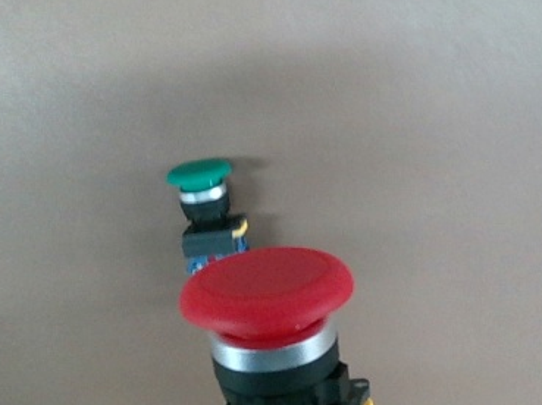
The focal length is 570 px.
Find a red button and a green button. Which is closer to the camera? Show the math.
Red button: pixel (265, 298), depth ≈ 12.1 cm
Green button: pixel (193, 176), depth ≈ 32.8 cm
Compare the depths: 12.1 < 32.8
Closer to the camera: red button
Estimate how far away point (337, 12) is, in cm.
32.0
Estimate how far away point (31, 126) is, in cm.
35.8
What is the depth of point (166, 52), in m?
0.335
